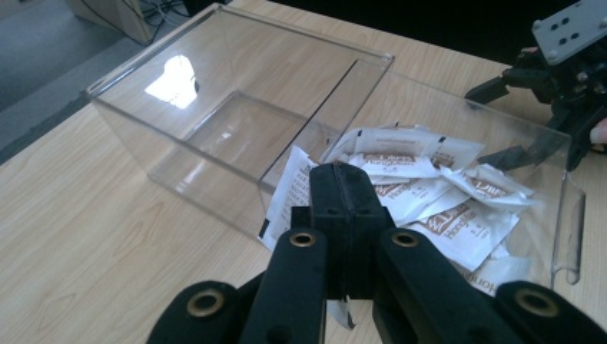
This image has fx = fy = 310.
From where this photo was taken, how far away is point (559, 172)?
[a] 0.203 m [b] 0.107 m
a
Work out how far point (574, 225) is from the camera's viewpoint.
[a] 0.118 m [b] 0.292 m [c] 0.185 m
c
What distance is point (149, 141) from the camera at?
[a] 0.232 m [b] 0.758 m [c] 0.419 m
a
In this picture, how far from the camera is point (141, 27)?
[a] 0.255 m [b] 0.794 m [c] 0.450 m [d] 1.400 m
d
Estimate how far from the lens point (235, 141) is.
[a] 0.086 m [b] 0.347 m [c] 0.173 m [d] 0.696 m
b
